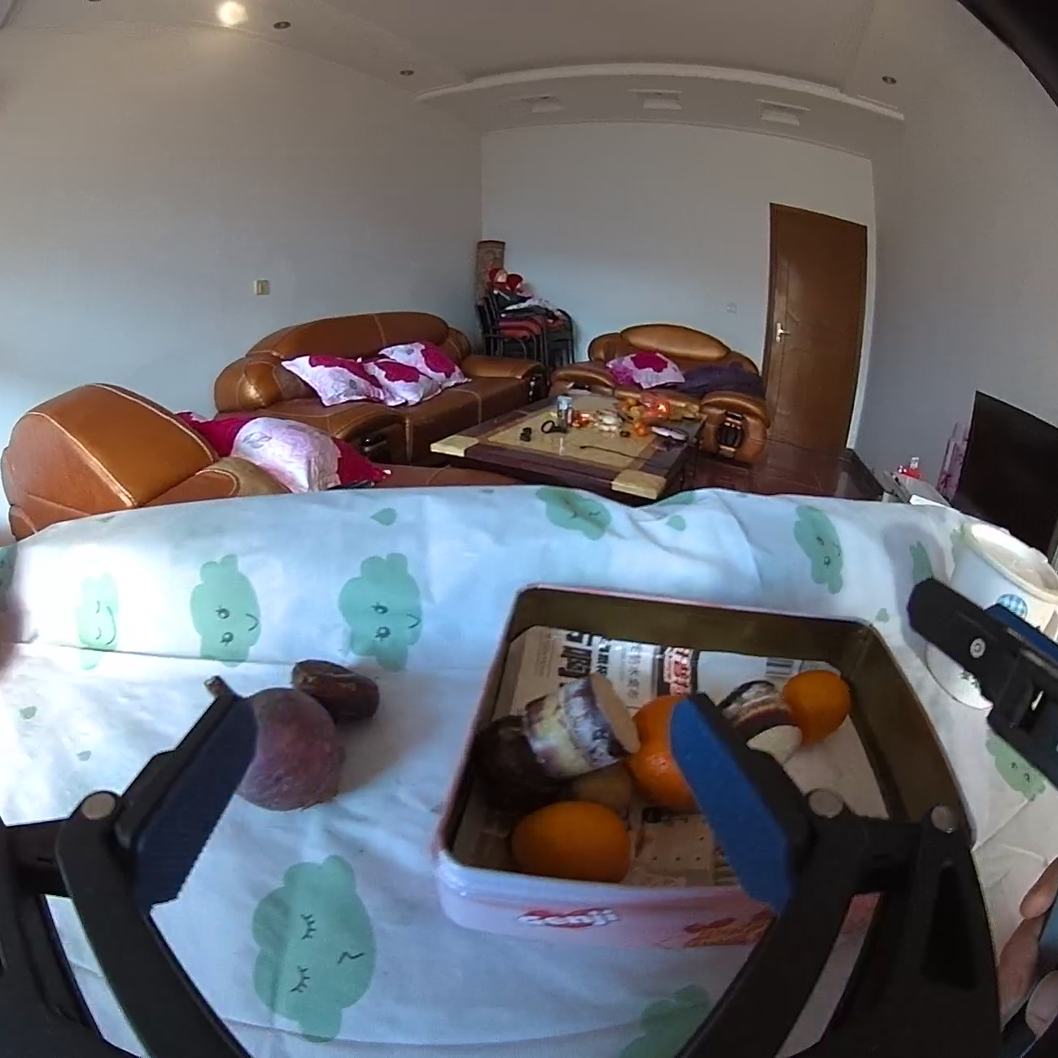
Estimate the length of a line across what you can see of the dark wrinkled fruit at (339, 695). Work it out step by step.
Real size ≈ 4.2 cm
Endpoints: (291, 673), (376, 712)
Apparent size = √((376 - 291)² + (712 - 673)²) = 94 px
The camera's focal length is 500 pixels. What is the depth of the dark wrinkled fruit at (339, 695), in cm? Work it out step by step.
Depth = focal length × real size / apparent size = 500 × 4.2 / 94 = 22.3 cm
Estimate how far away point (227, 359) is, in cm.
231.5
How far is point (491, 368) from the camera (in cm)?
335.2
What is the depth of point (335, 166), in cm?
241.9
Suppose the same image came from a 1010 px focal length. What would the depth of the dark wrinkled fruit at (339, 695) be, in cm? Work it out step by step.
Depth = focal length × real size / apparent size = 1010 × 4.2 / 94 = 45.1 cm
